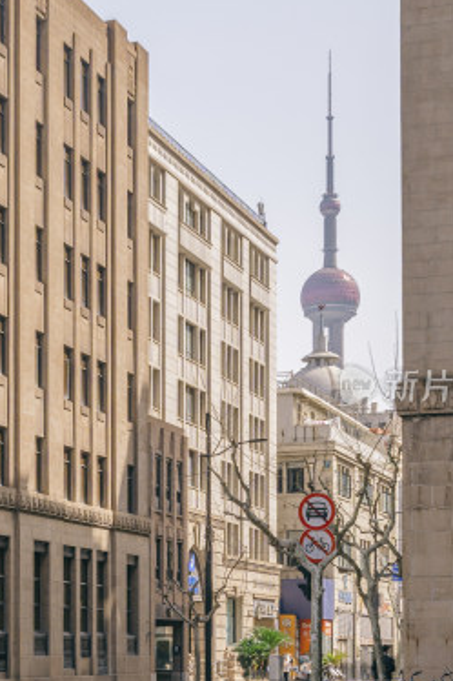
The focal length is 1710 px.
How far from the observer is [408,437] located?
31.4m

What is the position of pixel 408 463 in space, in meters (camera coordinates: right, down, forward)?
(3.29, 2.23, 31.09)

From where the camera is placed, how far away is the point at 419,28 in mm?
33014

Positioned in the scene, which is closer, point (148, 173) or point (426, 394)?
point (426, 394)

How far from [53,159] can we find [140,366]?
1259 cm

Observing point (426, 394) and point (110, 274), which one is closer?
point (426, 394)

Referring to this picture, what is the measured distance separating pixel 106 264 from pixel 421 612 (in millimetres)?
40223

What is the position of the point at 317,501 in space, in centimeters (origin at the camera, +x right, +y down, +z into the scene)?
(150, 266, 2829)

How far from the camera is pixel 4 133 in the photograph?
5895cm

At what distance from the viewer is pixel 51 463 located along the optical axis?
60734mm

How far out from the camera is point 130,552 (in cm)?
6919

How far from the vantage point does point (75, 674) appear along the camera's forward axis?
61.9 metres

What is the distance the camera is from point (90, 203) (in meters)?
67.4

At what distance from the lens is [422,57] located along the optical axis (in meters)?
32.9

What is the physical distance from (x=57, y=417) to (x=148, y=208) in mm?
18928

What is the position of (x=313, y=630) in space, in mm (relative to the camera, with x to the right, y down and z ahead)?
(1456, 4840, 28463)

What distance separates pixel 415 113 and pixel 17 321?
28.1 m

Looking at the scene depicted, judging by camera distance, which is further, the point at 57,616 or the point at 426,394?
the point at 57,616

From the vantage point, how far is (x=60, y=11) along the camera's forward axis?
213 feet

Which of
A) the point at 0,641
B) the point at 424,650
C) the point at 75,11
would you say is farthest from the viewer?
the point at 75,11

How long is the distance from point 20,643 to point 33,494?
5205mm

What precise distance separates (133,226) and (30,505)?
18.3 metres

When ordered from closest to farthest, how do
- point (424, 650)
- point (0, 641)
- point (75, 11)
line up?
point (424, 650) → point (0, 641) → point (75, 11)
